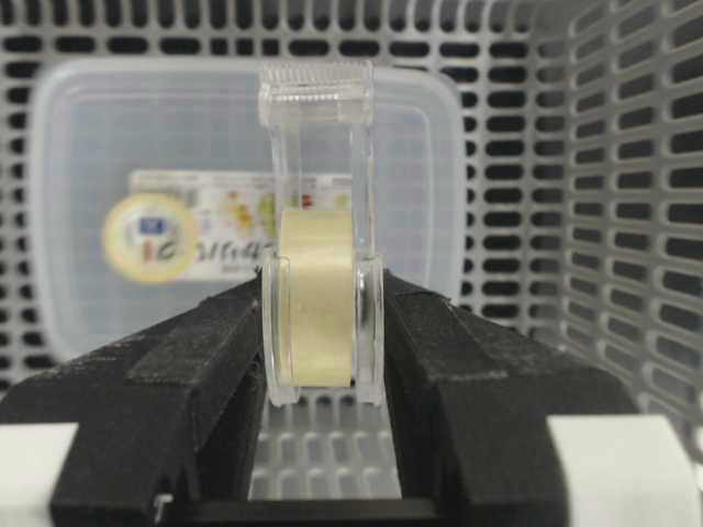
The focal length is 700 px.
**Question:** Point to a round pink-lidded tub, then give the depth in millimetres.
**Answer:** I don't see any round pink-lidded tub in this image.

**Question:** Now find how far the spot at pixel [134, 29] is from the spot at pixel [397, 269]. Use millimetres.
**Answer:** It's about 207 millimetres.

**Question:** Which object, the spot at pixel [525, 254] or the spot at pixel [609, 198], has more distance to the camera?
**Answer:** I'd go with the spot at pixel [525, 254].

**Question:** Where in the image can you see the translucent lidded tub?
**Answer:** [110, 143]

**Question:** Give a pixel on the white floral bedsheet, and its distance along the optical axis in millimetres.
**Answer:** There isn't a white floral bedsheet in this view.

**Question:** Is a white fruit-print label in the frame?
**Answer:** Yes.

